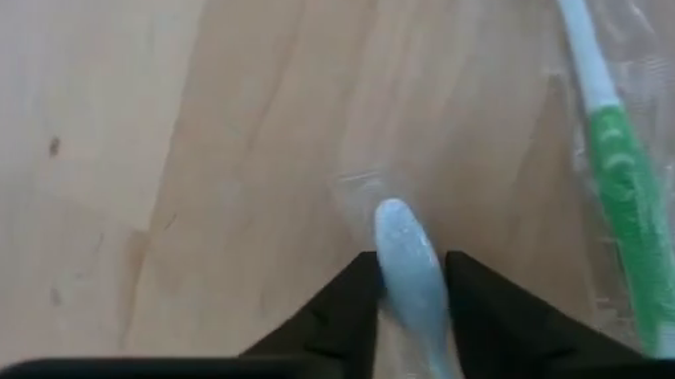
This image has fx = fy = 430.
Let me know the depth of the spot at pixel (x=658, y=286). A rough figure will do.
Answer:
86 mm
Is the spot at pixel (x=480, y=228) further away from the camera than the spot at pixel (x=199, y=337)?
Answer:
no
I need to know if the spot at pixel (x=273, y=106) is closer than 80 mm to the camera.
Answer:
no
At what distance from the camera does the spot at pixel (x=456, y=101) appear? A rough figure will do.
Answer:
99 mm
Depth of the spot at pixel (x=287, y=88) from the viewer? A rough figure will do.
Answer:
110 mm
